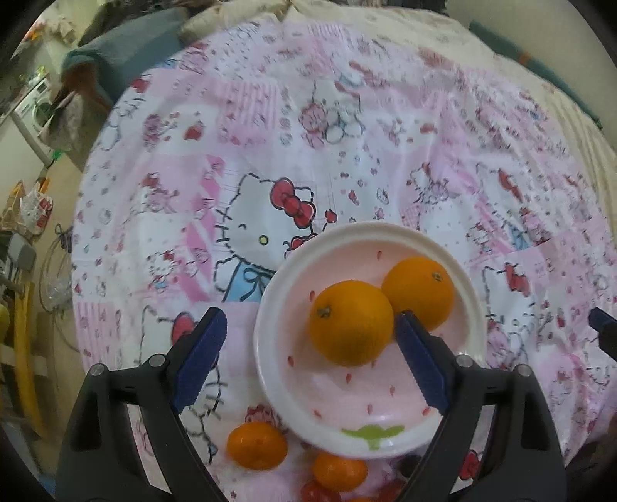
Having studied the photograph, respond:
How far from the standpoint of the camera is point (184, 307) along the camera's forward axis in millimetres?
165

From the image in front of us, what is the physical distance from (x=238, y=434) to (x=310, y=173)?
0.25 meters

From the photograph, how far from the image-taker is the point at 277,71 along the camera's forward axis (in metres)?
0.32

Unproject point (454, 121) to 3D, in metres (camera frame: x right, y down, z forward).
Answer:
(0.242, -0.212, 0.302)

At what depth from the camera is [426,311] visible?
6.09 inches

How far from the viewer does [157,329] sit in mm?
150

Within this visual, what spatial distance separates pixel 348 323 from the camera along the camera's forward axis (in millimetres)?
141

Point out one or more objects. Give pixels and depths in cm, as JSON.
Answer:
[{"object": "bowl", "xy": [270, 371], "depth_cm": 15.2}]

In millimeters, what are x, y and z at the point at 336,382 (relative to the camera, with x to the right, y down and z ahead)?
(22, 108, 169)

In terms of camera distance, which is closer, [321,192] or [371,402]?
[371,402]

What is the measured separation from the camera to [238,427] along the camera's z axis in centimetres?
13.0

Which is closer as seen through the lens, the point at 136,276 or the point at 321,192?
the point at 136,276

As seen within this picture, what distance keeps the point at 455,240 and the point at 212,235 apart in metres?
0.24

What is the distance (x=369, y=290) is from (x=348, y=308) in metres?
0.02

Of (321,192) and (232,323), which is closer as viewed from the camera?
(232,323)

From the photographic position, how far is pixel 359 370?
17.4cm

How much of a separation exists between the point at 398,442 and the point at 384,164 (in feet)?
0.90

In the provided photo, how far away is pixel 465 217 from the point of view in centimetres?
22.9
